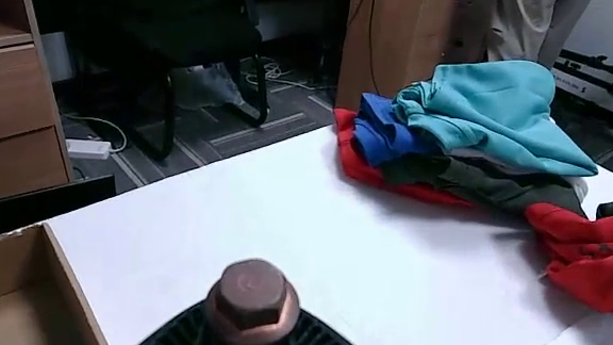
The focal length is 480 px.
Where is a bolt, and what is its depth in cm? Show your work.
Pixel: (252, 285)
Endpoints: (215, 294), (285, 294)
Size in pixels = 285 − 215 = 70 px
Physical size ≈ 1.7 cm
Depth = focal length × physical size ÷ size in pixels = 480 × 1.7 ÷ 70 = 11.7 cm
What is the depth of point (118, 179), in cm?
177.3
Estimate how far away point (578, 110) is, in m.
2.533
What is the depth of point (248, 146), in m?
2.034
